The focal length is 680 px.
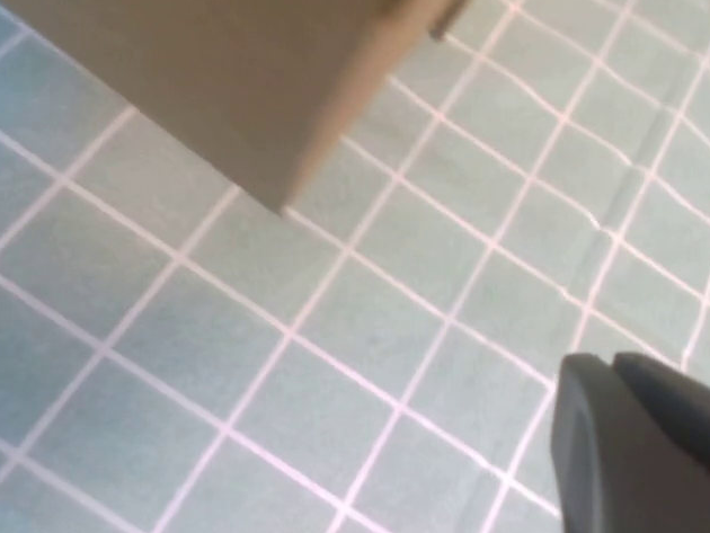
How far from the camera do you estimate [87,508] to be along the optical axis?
21.1 cm

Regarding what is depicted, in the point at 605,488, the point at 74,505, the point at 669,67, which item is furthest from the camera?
the point at 669,67

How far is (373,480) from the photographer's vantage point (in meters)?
0.238

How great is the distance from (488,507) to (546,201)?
0.133 m

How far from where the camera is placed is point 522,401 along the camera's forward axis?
0.265 metres

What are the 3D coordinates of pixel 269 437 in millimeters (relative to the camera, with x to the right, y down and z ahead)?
(-29, 59, 233)

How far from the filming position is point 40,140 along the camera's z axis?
9.69 inches

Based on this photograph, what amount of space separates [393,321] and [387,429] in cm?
4.1

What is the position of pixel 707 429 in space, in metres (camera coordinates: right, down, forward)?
(0.044, 0.020, 0.086)

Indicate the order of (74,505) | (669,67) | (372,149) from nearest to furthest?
1. (74,505)
2. (372,149)
3. (669,67)

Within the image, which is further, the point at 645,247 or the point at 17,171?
the point at 645,247

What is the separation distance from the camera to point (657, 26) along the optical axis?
362 mm

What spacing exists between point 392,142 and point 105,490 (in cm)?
17.3

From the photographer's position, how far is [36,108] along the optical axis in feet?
0.819

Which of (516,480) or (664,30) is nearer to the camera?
(516,480)

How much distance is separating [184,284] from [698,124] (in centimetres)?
26.5

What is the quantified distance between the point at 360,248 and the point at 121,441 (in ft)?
0.365

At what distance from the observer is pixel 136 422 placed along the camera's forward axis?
22.3 centimetres

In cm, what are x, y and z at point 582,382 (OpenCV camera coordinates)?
(3.3, 1.7, 10.0)

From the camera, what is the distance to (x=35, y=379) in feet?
0.718

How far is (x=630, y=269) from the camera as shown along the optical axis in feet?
0.989

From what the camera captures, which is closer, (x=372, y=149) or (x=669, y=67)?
(x=372, y=149)

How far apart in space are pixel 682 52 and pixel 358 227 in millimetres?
213
